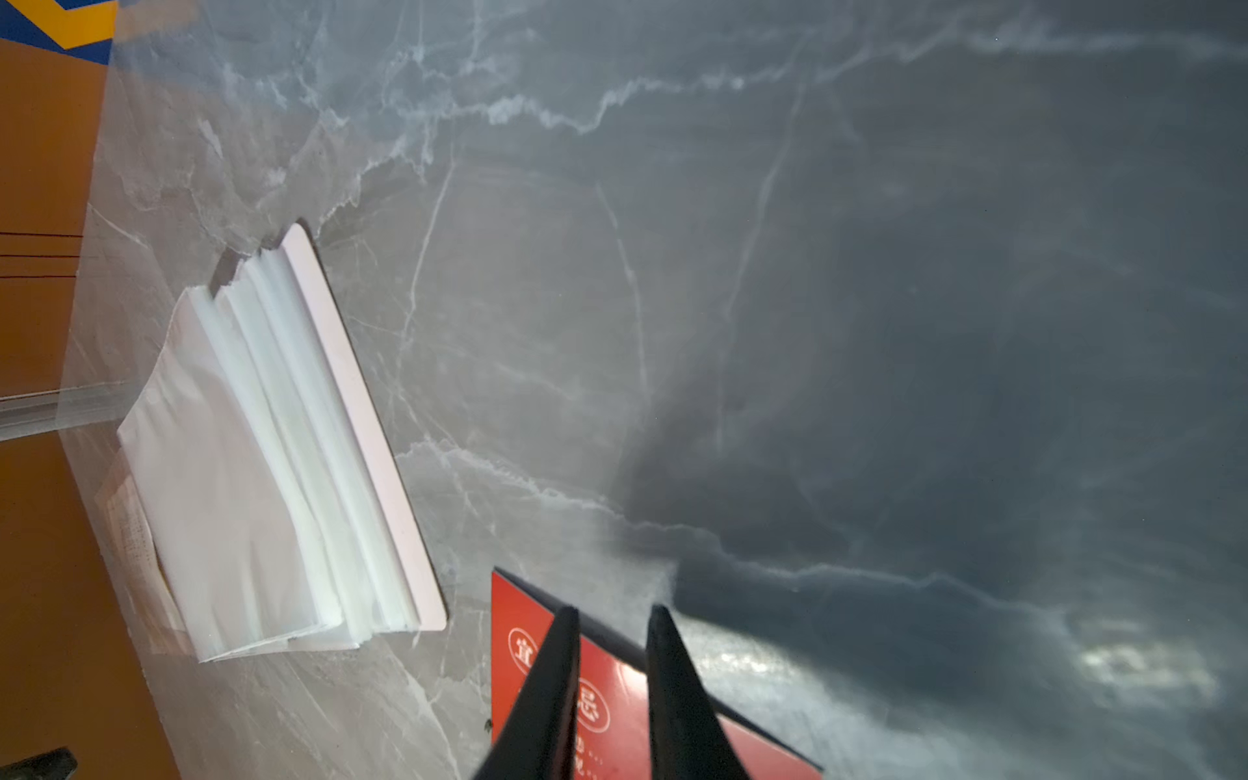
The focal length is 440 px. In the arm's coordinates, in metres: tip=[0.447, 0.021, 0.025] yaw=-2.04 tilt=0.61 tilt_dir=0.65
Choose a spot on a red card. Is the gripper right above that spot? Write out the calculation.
Red card: at (613, 713)
Where the gripper would land: (642, 594)
Error right in the picture ≈ -0.008 m
Error up in the picture ≈ -0.037 m
Picture right, in the arm's axes = (cos(yaw), sin(yaw)) = (cos(-2.04), sin(-2.04)) = (-0.452, -0.892)
Picture up, in the arm's axes = (-sin(yaw), cos(yaw)) = (0.892, -0.452)
Move = error right * picture right + error up * picture up = -0.008 * (-0.452, -0.892) + (-0.037) * (0.892, -0.452) = (-0.029, 0.024) m
Target = tip + move = (0.447, 0.021) + (-0.029, 0.024) = (0.418, 0.045) m
Length of the move = sqrt((-0.029)^2 + 0.024^2) = 0.038 m
Lined up (within 0.02 m)? 0.038 >= 0.02, so no
